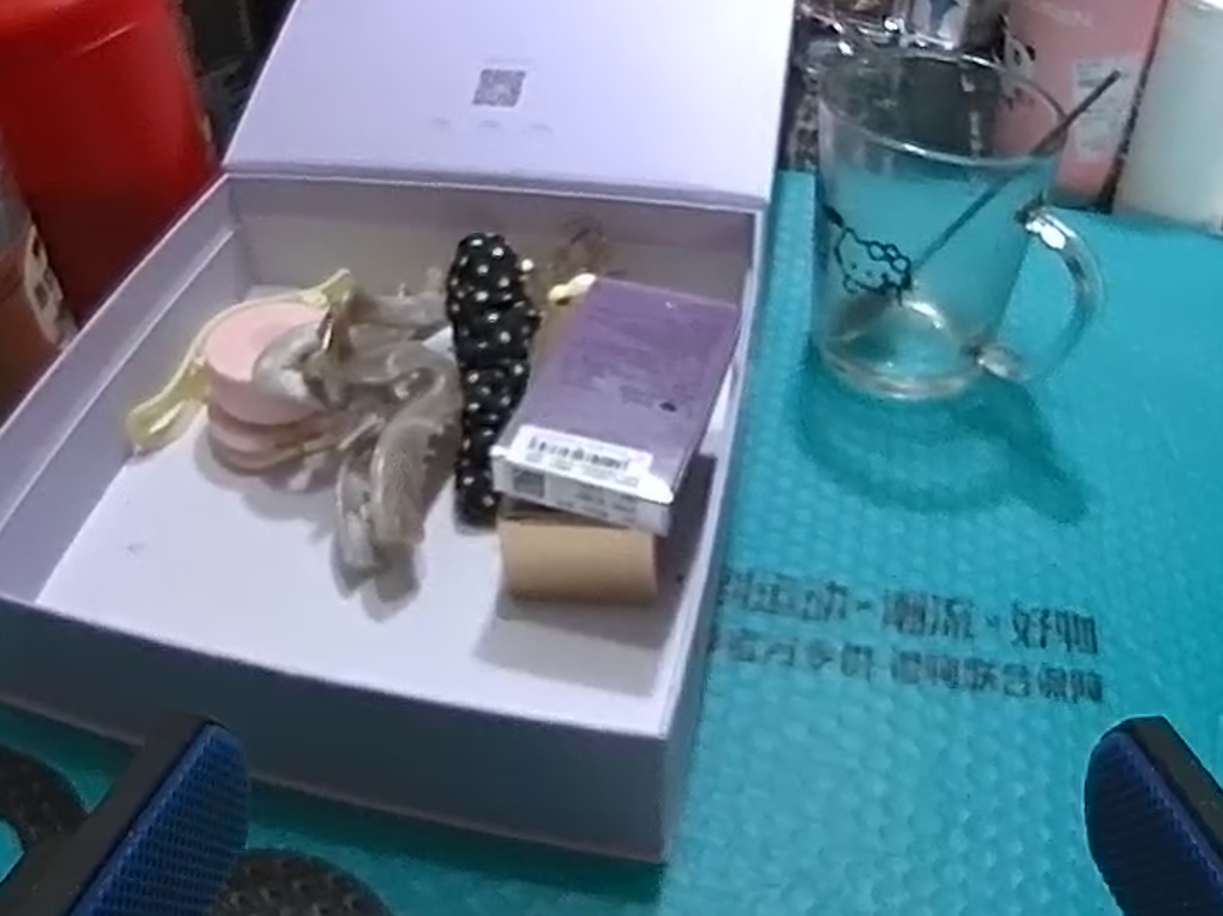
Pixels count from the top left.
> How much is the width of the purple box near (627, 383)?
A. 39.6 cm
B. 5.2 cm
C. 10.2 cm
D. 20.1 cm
B
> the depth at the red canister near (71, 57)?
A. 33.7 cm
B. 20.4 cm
A
